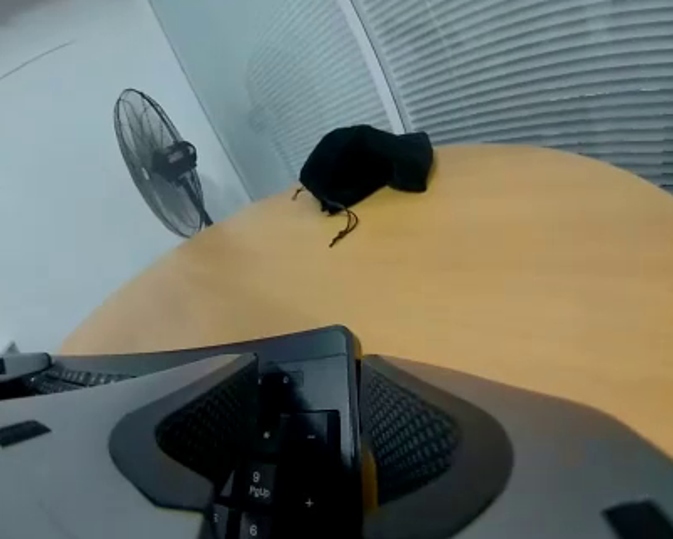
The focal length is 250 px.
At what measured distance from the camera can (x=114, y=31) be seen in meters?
0.766

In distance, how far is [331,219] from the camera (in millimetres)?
375

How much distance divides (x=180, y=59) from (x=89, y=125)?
2.073 ft

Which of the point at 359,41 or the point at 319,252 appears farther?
the point at 359,41

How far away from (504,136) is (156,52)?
177.0 cm

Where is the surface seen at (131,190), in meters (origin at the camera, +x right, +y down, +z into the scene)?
(-1.127, -0.396, 1.101)

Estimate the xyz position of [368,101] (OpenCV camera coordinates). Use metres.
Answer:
(0.092, -0.440, 0.580)

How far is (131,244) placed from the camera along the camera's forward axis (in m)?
1.160

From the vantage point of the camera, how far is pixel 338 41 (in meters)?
0.494

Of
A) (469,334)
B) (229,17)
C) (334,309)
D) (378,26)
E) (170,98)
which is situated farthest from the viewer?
(170,98)

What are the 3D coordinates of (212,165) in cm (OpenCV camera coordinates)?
(-71.8, -58.5, 127.7)

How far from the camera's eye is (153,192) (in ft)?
3.374

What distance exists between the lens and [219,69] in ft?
2.712

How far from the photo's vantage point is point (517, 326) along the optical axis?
138mm

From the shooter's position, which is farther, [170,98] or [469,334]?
[170,98]

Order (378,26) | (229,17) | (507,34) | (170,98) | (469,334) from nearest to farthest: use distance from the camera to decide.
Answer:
(469,334) → (507,34) → (378,26) → (229,17) → (170,98)

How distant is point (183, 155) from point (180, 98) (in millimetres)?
492

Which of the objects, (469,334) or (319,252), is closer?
(469,334)

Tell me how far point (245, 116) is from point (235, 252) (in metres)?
0.859

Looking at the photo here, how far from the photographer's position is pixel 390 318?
0.615 ft

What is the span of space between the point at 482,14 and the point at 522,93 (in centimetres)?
16.9

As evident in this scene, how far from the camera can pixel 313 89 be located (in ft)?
2.142

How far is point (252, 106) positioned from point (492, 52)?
2.924ft
